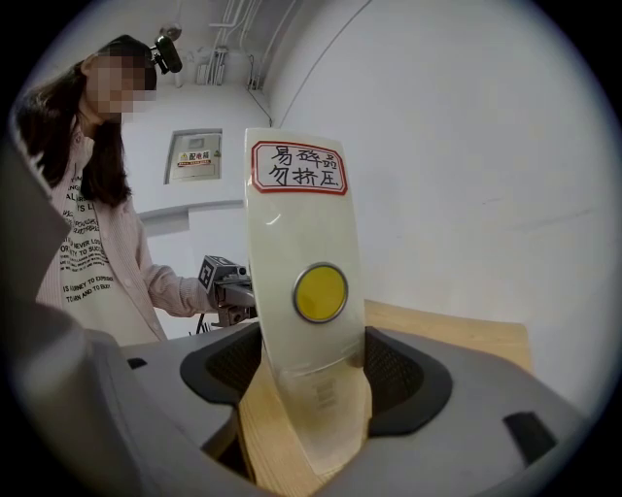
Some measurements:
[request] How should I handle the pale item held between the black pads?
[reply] Gently, without squeezing it.
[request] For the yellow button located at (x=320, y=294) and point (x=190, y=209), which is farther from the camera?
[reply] Point (x=190, y=209)
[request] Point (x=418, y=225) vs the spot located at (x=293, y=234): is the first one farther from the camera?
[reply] Yep
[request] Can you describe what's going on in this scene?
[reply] A gripper with black pads is holding a pale, glossy item with a round yellow spot and a handwritten Chinese label. A person with long dark hair and a light pink jacket stands to the left in a white-walled room, with a device near their hand. A light wooden surface is visible below and behind the item.
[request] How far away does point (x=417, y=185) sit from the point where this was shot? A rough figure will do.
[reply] 37 centimetres
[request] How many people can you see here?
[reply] There is one person in view.
